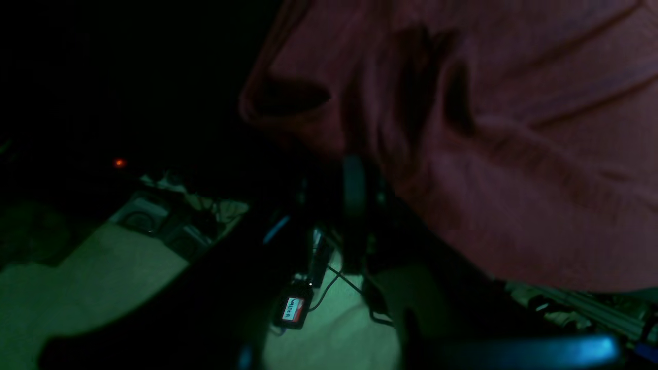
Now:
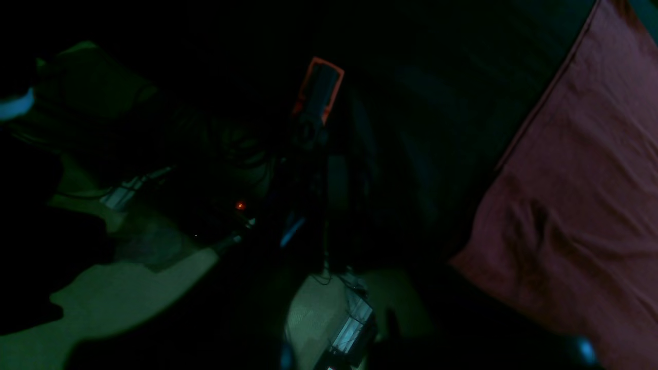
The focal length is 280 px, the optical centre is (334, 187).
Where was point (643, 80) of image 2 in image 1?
out of view
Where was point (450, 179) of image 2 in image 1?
[204, 35]
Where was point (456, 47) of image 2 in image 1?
out of view
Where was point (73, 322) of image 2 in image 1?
out of view
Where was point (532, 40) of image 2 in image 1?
out of view
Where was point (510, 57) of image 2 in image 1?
out of view
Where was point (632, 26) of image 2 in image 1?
out of view
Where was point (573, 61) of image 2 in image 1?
out of view
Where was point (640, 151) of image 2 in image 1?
out of view
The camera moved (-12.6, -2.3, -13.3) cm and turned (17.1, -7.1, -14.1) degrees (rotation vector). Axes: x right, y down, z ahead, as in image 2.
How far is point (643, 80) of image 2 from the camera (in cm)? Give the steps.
Match in image 1: out of view, so can't triangulate
Depth by eye ~ 31.7 cm
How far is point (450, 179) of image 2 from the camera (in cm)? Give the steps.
Match in image 1: (204, 35)
Lens distortion: small
Corrected for the turn = (204, 35) rotated by (-17.1, 7.1, 14.1) degrees = (281, 115)
Shift in x = 281 - 450 = -169 px
Pixels from centre = 281 - 334 = -53 px
Depth = (focal length * move right - pixels from centre * move ahead) / shift = (280 * (-12.6) - (-53) * (-13.3)) / (-169) = (-3528 - 704.9) / (-169) = -4232.9 / (-169) = 25.0 cm
